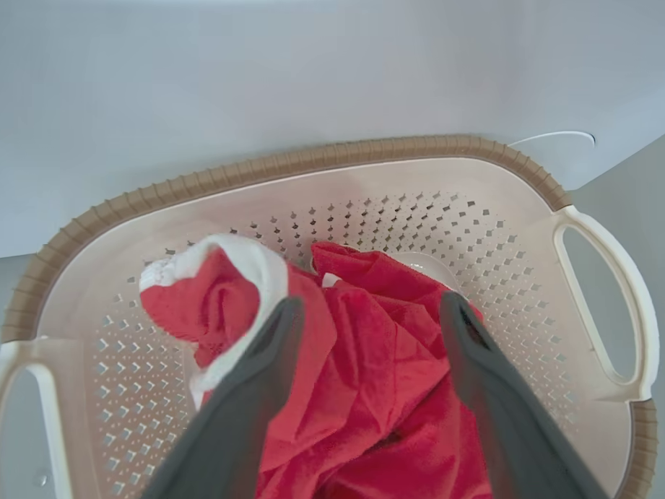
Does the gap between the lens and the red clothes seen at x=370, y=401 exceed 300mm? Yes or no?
no
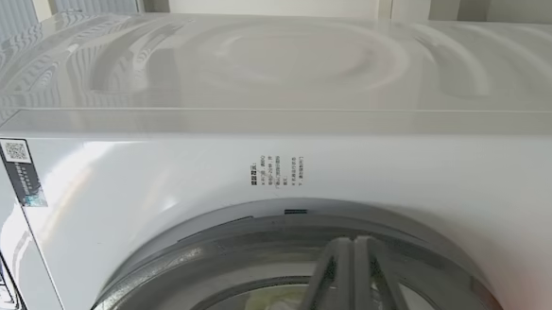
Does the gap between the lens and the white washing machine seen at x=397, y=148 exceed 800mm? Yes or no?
no
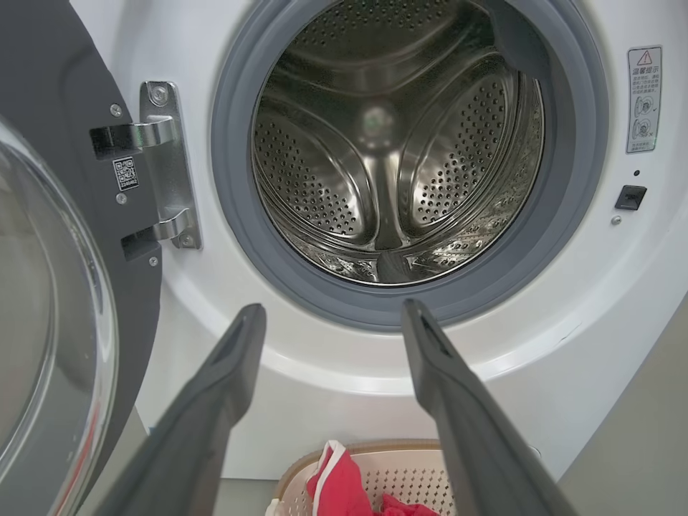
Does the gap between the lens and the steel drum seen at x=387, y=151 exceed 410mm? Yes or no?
yes
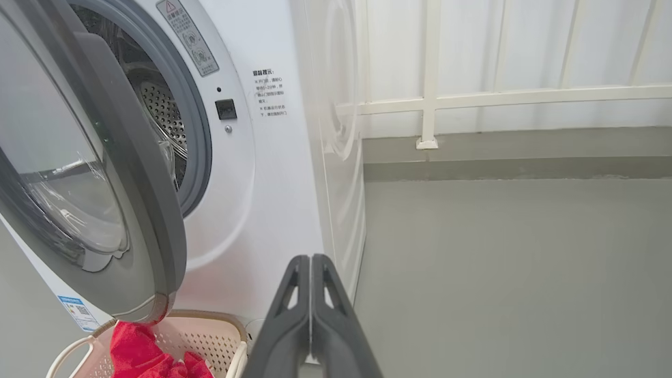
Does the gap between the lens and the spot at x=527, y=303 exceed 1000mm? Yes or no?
no
